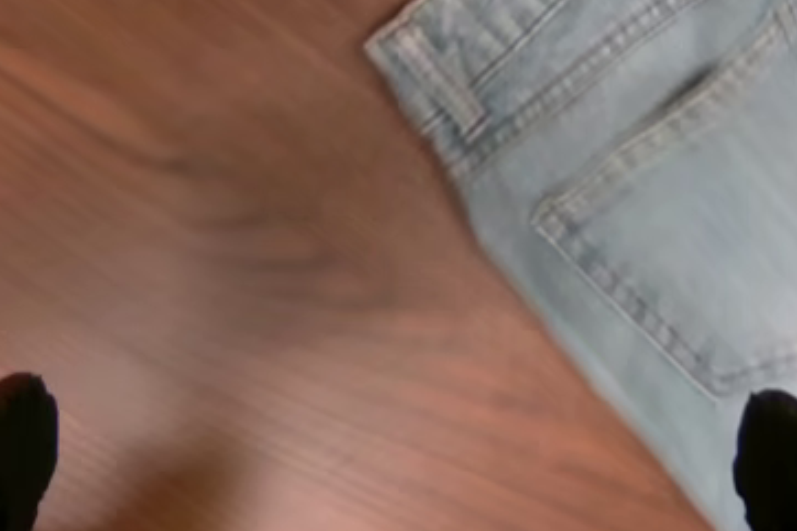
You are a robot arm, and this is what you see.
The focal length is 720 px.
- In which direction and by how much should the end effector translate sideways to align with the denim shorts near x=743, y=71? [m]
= right 0.134
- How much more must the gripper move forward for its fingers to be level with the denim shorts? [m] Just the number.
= 0.196
